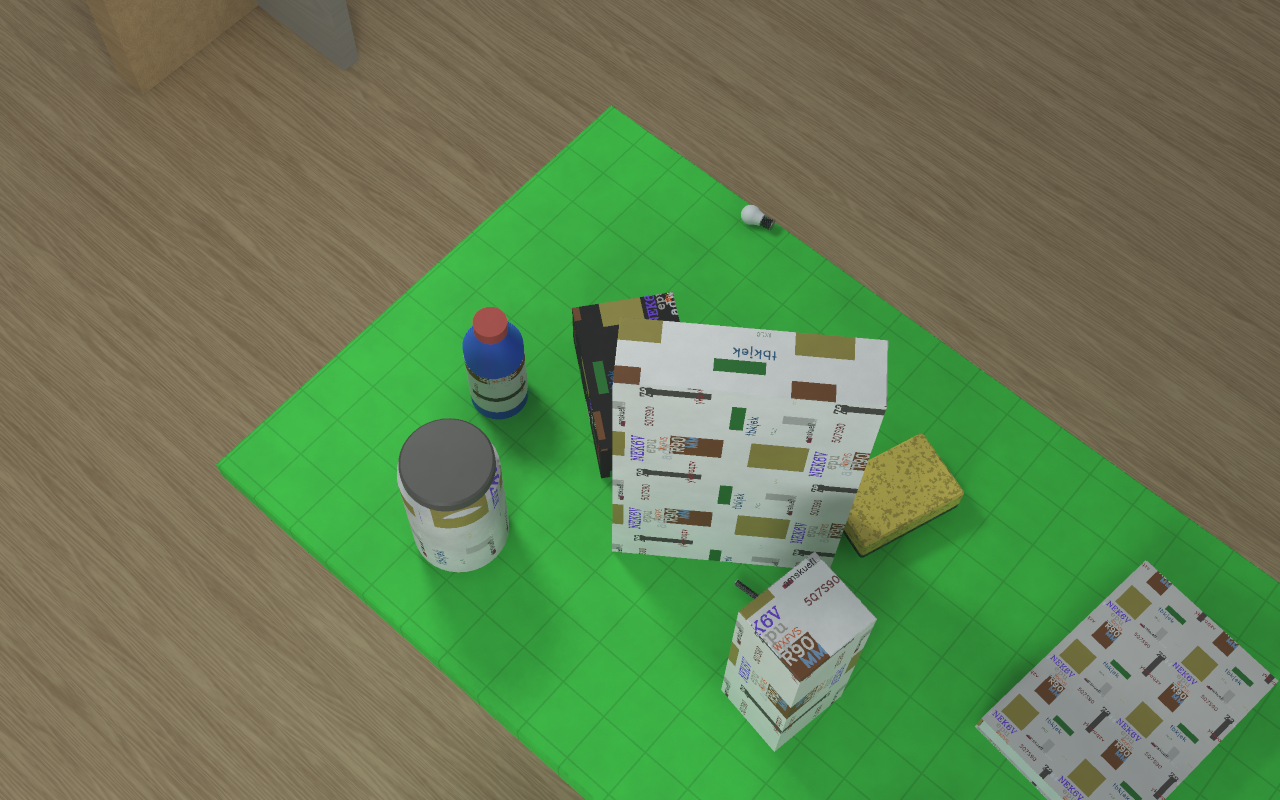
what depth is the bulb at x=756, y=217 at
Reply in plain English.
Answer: Looking through the camera, the bulb at x=756, y=217 is about 1.54 m away.
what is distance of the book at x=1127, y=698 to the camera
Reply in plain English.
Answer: In this image, the depth of the book at x=1127, y=698 is roughly 1.31 m.
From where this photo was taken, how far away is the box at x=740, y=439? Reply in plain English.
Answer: The box at x=740, y=439 is at a depth of 1.16 m.
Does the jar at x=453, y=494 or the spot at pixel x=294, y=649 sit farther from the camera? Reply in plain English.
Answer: Seen from the camera, of the jar at x=453, y=494 and the spot at pixel x=294, y=649 the further one is the spot at pixel x=294, y=649.
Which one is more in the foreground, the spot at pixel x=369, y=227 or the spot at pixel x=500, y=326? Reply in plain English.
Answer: In the comparison between the spot at pixel x=369, y=227 and the spot at pixel x=500, y=326, the closer to the camera is the spot at pixel x=500, y=326.
